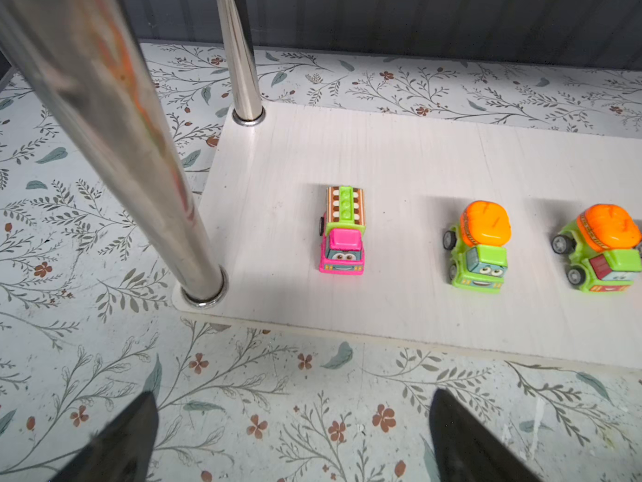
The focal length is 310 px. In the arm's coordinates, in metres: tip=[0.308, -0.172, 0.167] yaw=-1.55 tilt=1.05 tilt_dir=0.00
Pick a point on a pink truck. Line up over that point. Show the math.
Pink truck: pixel (342, 235)
Where the gripper would land: (283, 434)
Offset right in the picture ≈ 0.035 m
Offset up in the picture ≈ 0.095 m
Picture right, in the arm's axes = (cos(yaw), sin(yaw)) = (cos(-1.55), sin(-1.55)) = (0.021, -1.000)
Picture up, in the arm's axes = (-sin(yaw), cos(yaw)) = (1.000, 0.021)
Move = offset right × picture right + offset up × picture up = 0.035 × (0.021, -1.000) + 0.095 × (1.000, 0.021) = (0.096, -0.033) m
Target = tip + move = (0.308, -0.172) + (0.096, -0.033) = (0.404, -0.205) m
Length of the move = √(0.096² + (-0.033)²) = 0.102 m
Already lined up (within 0.02 m)? 0.102 ≥ 0.02, so no
